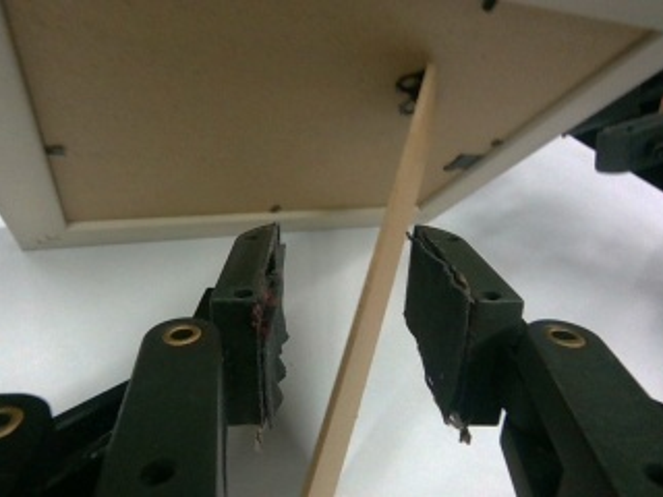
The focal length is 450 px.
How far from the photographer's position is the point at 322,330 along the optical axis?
237mm

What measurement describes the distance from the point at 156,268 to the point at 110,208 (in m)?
0.04

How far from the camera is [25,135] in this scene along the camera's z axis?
0.456 ft

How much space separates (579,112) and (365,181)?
0.334 ft

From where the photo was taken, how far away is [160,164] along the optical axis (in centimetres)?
18.1

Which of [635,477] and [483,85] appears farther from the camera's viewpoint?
[483,85]

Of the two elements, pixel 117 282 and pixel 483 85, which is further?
pixel 117 282

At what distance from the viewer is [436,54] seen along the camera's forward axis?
0.15m

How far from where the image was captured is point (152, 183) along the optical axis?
0.19 m

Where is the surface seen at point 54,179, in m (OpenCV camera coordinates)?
(-0.109, -0.027, 0.170)

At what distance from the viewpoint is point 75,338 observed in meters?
0.19

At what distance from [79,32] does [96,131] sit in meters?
0.04

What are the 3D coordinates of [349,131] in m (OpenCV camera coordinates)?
(0.007, -0.049, 0.190)

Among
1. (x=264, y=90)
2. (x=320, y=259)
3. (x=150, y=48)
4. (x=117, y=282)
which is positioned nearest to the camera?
(x=150, y=48)

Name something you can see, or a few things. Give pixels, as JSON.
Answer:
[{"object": "thin leg", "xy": [378, 280]}]

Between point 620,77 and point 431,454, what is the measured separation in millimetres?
179

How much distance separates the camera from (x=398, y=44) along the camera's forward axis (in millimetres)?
145

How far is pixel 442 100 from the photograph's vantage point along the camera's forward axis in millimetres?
182
